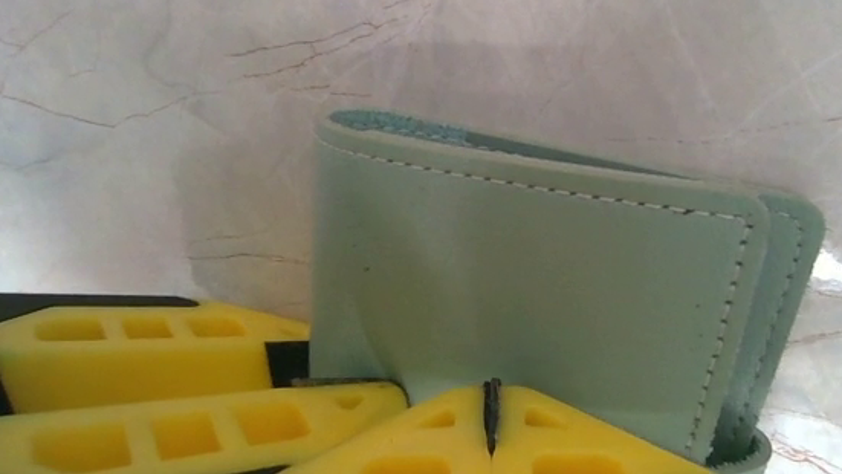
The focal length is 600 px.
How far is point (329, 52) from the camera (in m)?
0.107
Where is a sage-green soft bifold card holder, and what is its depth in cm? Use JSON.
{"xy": [627, 291], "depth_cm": 8.6}
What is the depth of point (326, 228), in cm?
10.2
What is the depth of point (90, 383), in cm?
9.7
